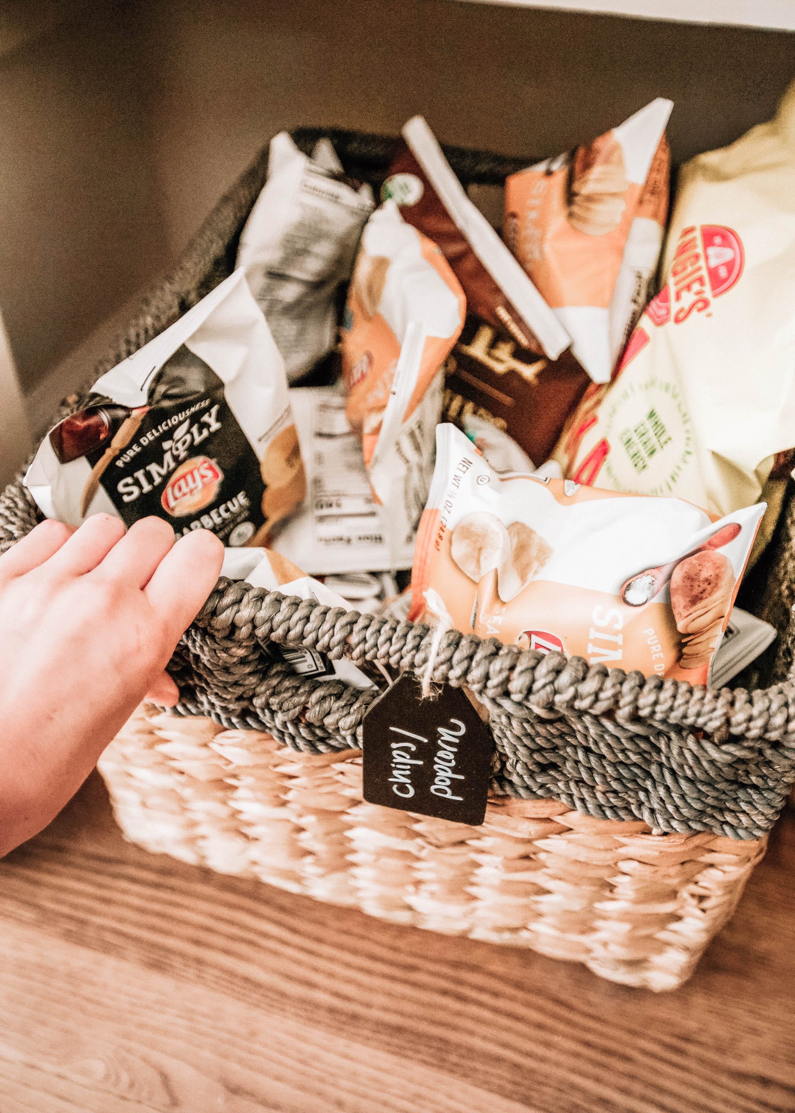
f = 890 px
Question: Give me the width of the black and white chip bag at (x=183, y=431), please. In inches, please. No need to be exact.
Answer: Approximately 4in.

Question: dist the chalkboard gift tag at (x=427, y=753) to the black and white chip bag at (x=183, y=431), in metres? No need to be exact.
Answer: Approximately 0.16m.

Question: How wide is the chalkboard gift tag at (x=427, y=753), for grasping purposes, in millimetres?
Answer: Approximately 49mm.

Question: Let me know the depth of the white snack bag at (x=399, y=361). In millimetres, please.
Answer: Approximately 379mm.

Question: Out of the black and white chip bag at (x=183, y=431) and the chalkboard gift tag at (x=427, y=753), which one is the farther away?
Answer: The black and white chip bag.

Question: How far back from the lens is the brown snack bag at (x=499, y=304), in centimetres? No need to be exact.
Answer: Approximately 41cm.

